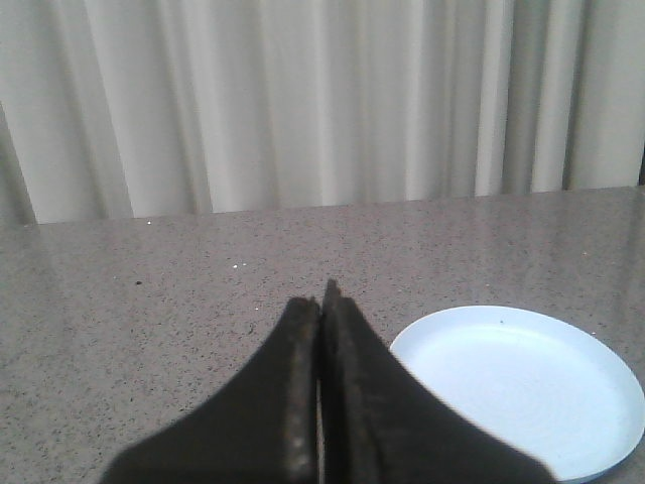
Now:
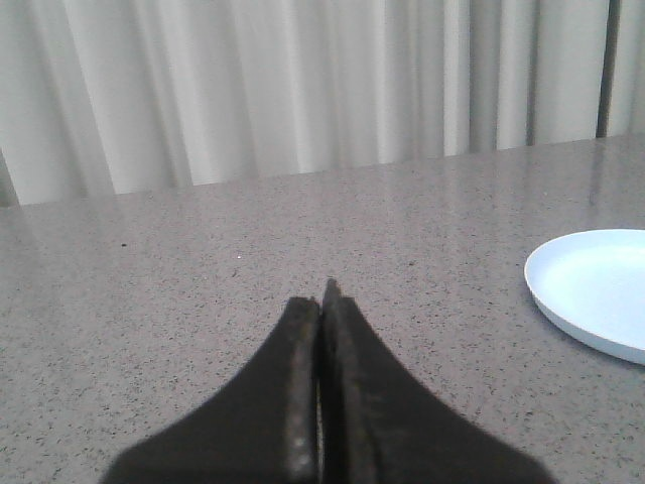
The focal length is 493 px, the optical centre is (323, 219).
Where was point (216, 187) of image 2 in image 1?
[236, 216]
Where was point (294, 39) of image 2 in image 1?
[325, 71]
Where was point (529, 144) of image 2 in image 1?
[566, 189]
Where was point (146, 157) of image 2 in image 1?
[166, 182]
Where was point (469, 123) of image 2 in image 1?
[502, 162]
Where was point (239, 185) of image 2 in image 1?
[259, 215]
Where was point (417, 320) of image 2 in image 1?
hidden
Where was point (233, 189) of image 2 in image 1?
[253, 220]
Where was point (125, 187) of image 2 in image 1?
[144, 210]
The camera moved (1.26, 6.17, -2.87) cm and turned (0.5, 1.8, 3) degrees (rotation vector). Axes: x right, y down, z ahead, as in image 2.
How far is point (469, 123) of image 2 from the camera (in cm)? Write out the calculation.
Match in image 1: (502, 162)
Lens distortion: small
Without the rotation = (502, 162) rotated by (-0.5, -1.8, -3) degrees = (481, 158)
Shift in y = 158 - 123 = 35 px
Pixels from centre = 158 - 219 = -61 px
Depth = (focal length * move down - pixels from centre * move ahead) / shift = (493 * 6.17 - (-61) * (-2.87)) / 35 = (3041.81 - 175.07) / 35 = 2866.74 / 35 = 81.9 cm
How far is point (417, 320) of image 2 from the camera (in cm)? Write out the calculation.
Match in image 1: hidden, so can't triangulate
Depth by eye: about 40.7 cm
